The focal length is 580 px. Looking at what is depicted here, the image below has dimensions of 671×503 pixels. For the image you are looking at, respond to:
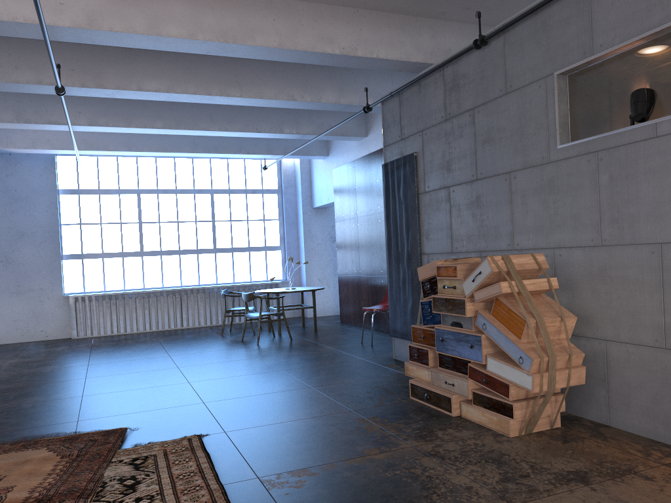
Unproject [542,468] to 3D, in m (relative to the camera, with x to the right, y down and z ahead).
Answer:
(1.11, 1.24, 3.53)

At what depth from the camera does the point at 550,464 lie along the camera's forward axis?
3.59m

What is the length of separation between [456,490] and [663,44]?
124 inches

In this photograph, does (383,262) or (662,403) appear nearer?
(662,403)

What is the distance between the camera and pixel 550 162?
4724 mm

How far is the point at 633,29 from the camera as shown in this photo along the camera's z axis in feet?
12.8

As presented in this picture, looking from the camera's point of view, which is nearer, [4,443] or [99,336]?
[4,443]

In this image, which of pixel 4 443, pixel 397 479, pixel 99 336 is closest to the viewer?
pixel 397 479

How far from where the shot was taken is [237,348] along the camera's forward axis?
911 centimetres

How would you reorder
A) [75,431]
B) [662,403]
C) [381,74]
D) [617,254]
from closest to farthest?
[662,403]
[617,254]
[75,431]
[381,74]

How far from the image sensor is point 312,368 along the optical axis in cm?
712

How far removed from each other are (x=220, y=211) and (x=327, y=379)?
24.6ft

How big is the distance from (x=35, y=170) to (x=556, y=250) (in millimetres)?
10578

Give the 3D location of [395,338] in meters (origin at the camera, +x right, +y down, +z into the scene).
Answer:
(0.45, 0.95, 7.43)

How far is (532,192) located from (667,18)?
1636mm

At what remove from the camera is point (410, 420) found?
468 centimetres

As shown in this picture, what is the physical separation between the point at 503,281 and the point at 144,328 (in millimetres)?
9491

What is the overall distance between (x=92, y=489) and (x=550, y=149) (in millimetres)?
4074

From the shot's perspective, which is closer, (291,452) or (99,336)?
(291,452)

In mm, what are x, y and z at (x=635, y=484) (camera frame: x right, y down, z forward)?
(1528, 1227, 3222)

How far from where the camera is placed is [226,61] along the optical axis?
7.41 m

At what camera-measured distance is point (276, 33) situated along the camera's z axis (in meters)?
5.79

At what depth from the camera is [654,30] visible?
377 centimetres
